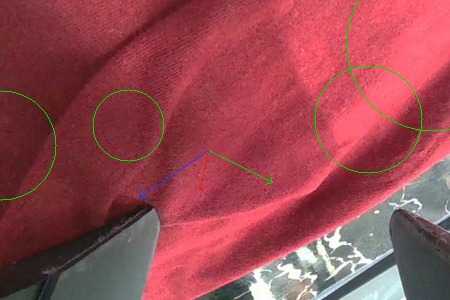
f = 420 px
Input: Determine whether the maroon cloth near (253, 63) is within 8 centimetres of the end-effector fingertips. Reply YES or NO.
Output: YES.
